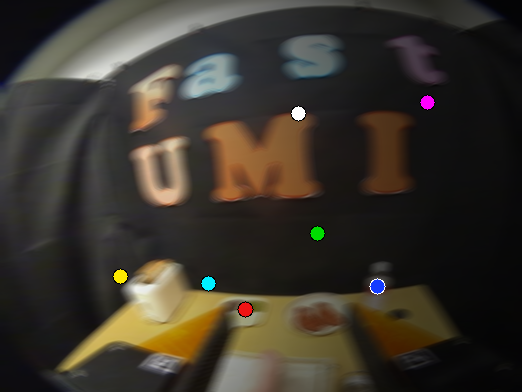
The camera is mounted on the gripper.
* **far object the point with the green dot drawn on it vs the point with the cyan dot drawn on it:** The point with the cyan dot drawn on it
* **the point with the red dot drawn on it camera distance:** 24.2 inches
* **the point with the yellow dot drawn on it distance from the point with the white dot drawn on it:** 45.3 inches
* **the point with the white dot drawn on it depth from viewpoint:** 25.0 inches
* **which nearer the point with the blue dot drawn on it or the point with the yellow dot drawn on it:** The point with the blue dot drawn on it
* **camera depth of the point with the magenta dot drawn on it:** 19.6 inches
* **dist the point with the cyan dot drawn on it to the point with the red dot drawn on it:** 13.0 inches
